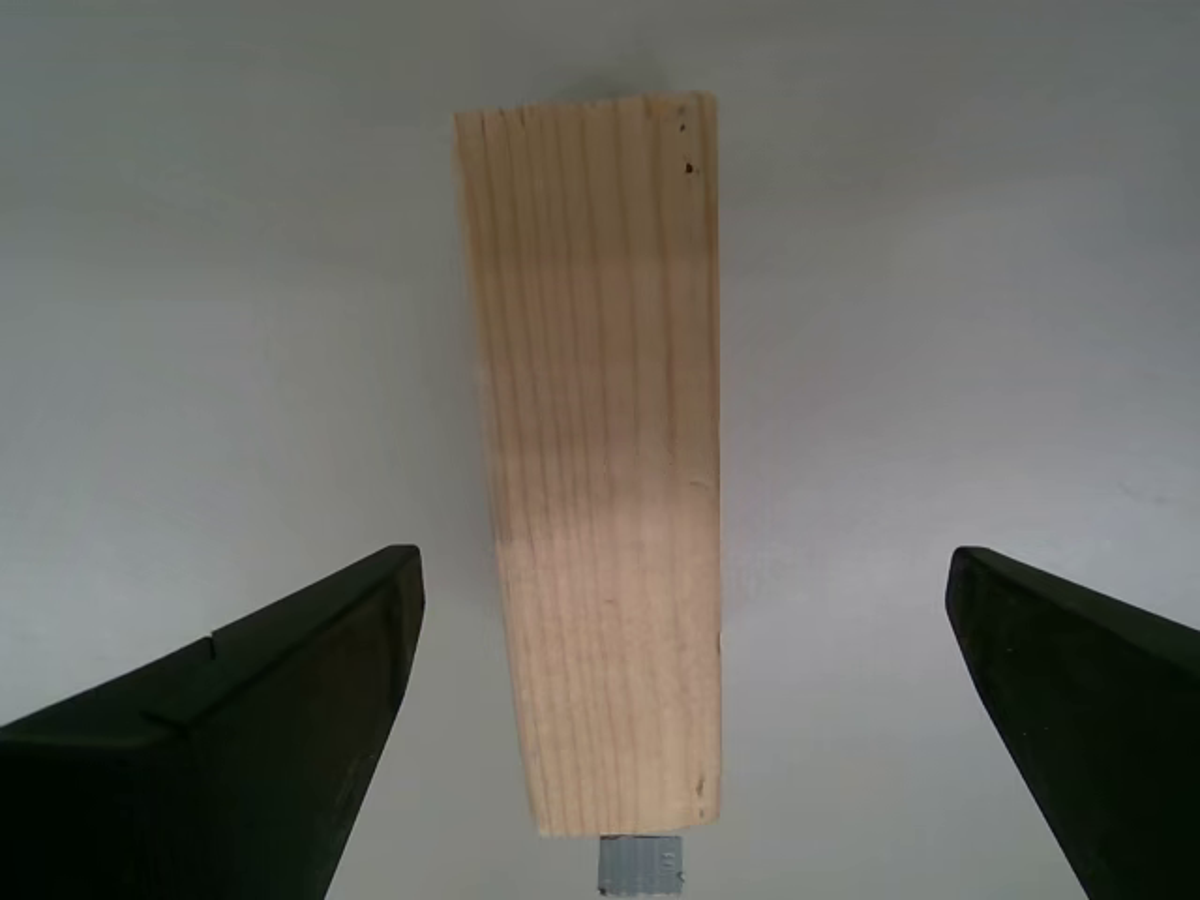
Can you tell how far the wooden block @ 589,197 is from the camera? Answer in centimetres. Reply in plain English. The depth of the wooden block @ 589,197 is 9.5 centimeters.
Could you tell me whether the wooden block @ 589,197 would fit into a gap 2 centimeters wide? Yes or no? No.
